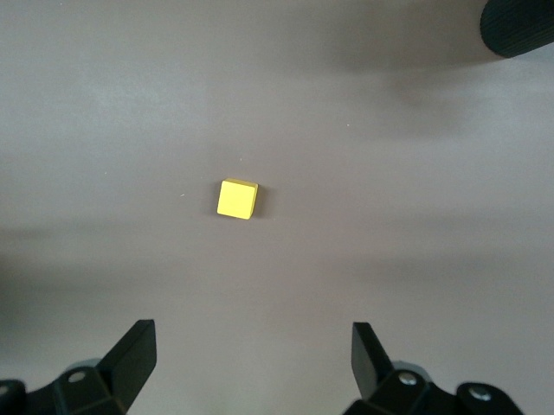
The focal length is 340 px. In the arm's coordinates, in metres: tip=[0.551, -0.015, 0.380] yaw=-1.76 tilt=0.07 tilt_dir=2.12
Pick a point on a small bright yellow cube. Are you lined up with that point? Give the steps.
Small bright yellow cube: pixel (237, 196)
Spot straight below the gripper: (281, 208)
Offset right in the image: about -0.063 m
Offset up in the image: about 0.025 m
Image right, in the arm's axes = (cos(yaw), sin(yaw)) = (cos(-1.76), sin(-1.76)) = (-0.188, -0.982)
Image up, in the arm's axes = (-sin(yaw), cos(yaw)) = (0.982, -0.188)
Move = offset right * image right + offset up * image up = -0.063 * (-0.188, -0.982) + 0.025 * (0.982, -0.188) = (0.036, 0.057) m
Target = tip + move = (0.551, -0.015) + (0.036, 0.057) = (0.587, 0.042) m
Distance to move = sqrt(0.036^2 + 0.057^2) = 0.067 m
Lined up (within 0.02 m)? 0.067 >= 0.02, so no
